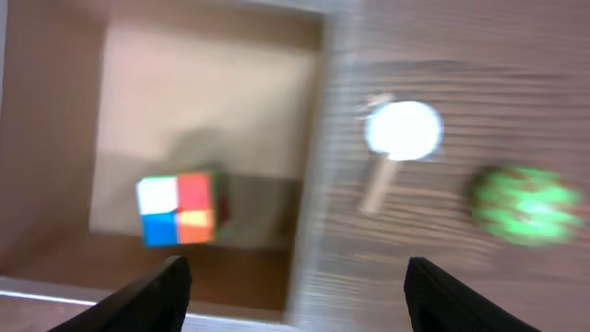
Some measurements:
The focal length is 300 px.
Input: Determine the distance from pixel (32, 308) to pixel (267, 241).
[A] 436 mm
[B] 846 mm
[C] 225 mm
[D] 1641 mm
Output: C
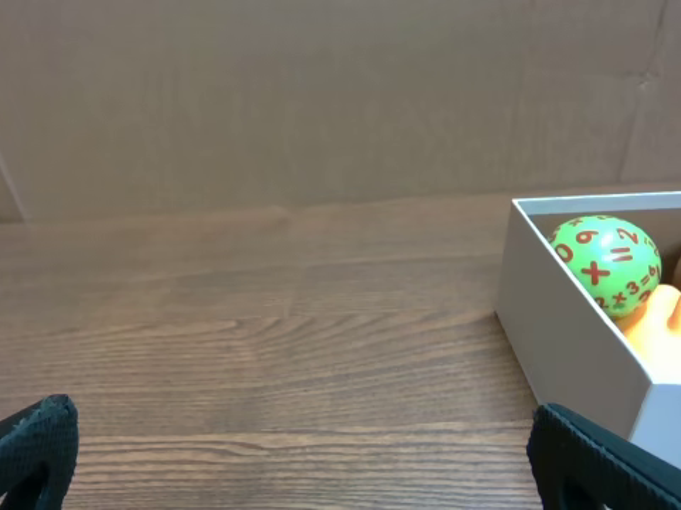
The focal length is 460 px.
Input: Determine the distance from pixel (490, 315) to pixel (33, 207).
[A] 333 mm
[B] 101 mm
[C] 183 mm
[D] 604 mm
Output: D
